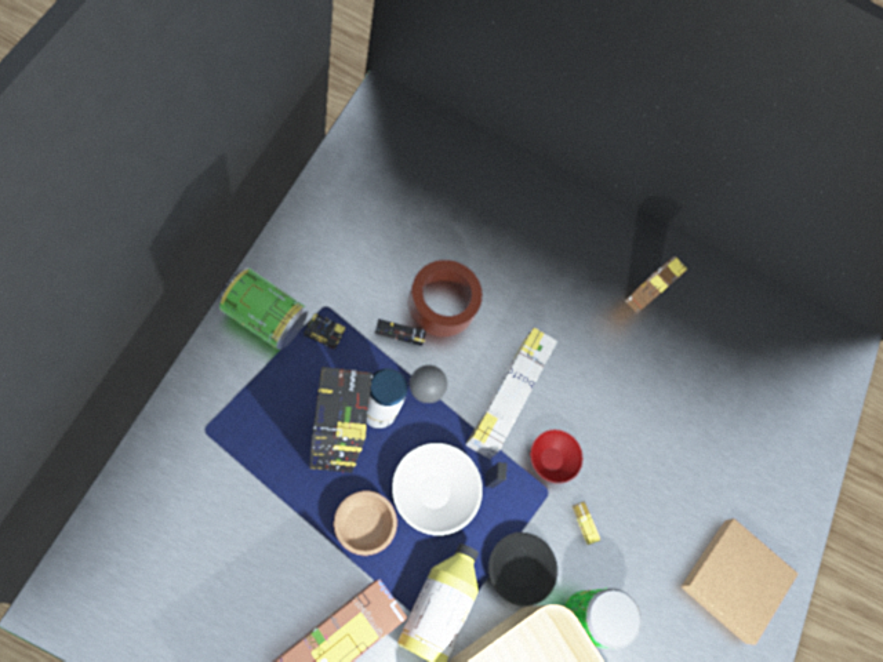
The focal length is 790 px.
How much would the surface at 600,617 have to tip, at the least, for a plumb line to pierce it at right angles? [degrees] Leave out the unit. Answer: 0
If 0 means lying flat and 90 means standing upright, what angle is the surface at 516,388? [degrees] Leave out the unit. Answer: 0
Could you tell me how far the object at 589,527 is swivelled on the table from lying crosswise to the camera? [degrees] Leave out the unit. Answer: 70
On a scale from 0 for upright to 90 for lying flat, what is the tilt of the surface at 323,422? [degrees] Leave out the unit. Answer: 90
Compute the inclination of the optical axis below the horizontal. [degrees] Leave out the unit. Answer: 68
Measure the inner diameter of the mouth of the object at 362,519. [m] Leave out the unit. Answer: 0.08
